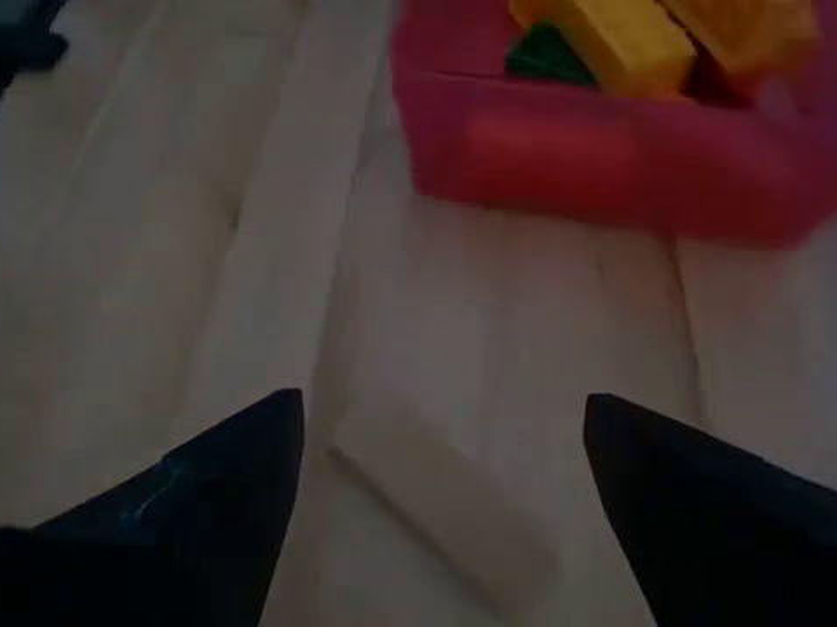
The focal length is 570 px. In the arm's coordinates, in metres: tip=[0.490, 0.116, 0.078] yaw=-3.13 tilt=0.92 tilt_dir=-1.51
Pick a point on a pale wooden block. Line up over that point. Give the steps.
Pale wooden block: at (445, 497)
Where the gripper would land: (447, 515)
Error right in the picture ≈ -0.001 m
Error up in the picture ≈ 0.006 m
Picture right, in the arm's axes = (cos(yaw), sin(yaw)) = (cos(-3.13), sin(-3.13)) = (-1.000, -0.012)
Picture up, in the arm's axes = (-sin(yaw), cos(yaw)) = (0.012, -1.000)
Move = error right · picture right + error up · picture up = -0.001 · (-1.000, -0.012) + 0.006 · (0.012, -1.000) = (0.001, -0.006) m
New position = tip + move = (0.490, 0.116) + (0.001, -0.006) = (0.491, 0.110) m
Length of the move = √(0.001² + (-0.006)²) = 0.006 m
Lined up before the move (within 0.02 m)? 0.006 < 0.02, so yes
